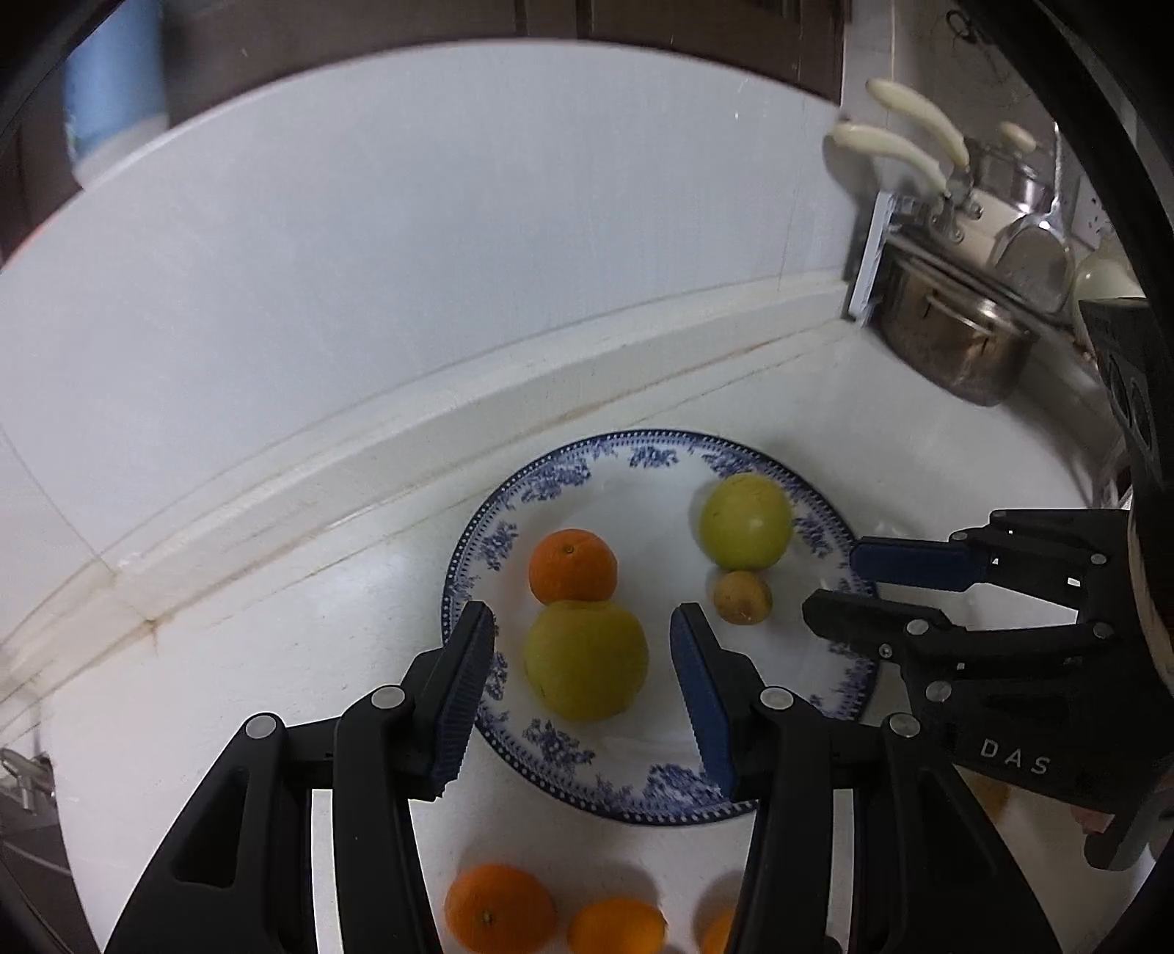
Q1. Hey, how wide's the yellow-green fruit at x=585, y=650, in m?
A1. Around 0.045 m

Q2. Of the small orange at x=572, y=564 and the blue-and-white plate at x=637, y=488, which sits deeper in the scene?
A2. The blue-and-white plate

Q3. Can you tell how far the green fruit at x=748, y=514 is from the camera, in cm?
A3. Around 19.8 cm

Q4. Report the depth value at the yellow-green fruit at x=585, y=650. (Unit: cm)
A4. Around 15.2 cm

